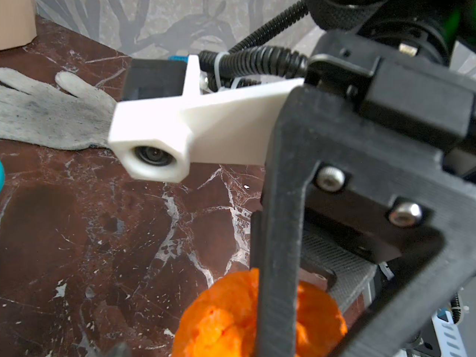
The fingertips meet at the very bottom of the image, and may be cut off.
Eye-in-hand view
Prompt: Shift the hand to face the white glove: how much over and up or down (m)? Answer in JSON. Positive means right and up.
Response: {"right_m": -0.26, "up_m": 0.05}

